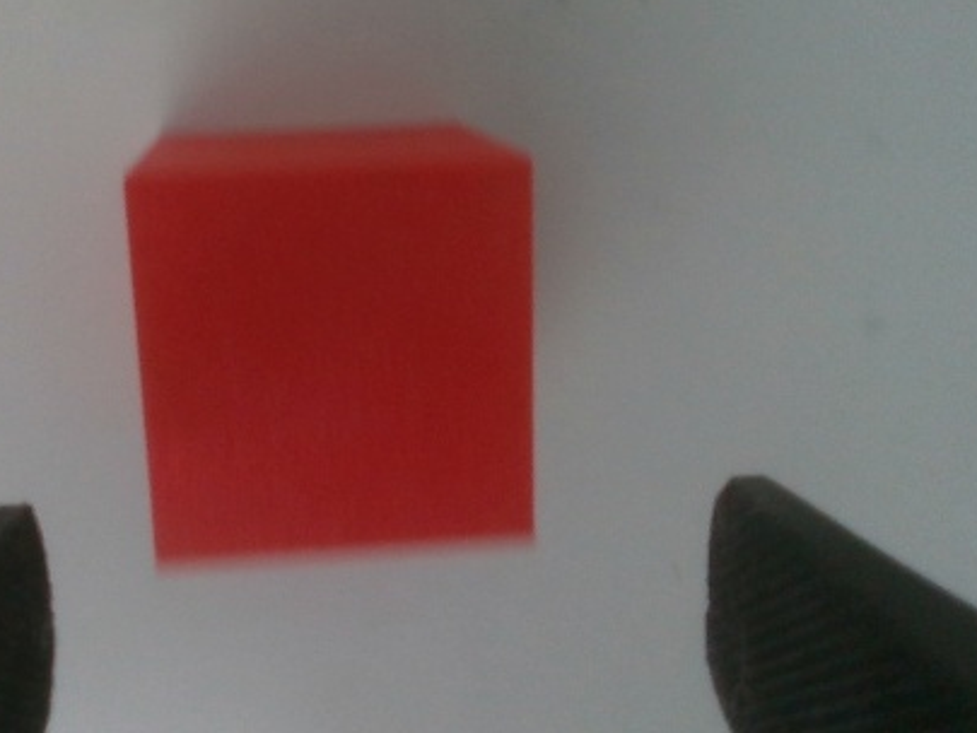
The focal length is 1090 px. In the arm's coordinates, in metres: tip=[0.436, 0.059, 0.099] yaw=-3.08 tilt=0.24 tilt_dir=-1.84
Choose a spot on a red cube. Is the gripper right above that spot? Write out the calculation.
Red cube: pixel (331, 343)
Spot straight below the gripper: (380, 502)
Offset right in the image ≈ -0.006 m
Offset up in the image ≈ 0.021 m
Image right, in the arm's axes = (cos(yaw), sin(yaw)) = (cos(-3.08), sin(-3.08)) = (-0.998, -0.062)
Image up, in the arm's axes = (-sin(yaw), cos(yaw)) = (0.062, -0.998)
Move = offset right × image right + offset up × image up = -0.006 × (-0.998, -0.062) + 0.021 × (0.062, -0.998) = (0.007, -0.021) m
New position = tip + move = (0.436, 0.059) + (0.007, -0.021) = (0.443, 0.038) m
Distance to move = √(0.007² + (-0.021)²) = 0.022 m
Lined up (within 0.02 m)? 0.022 ≥ 0.02, so no
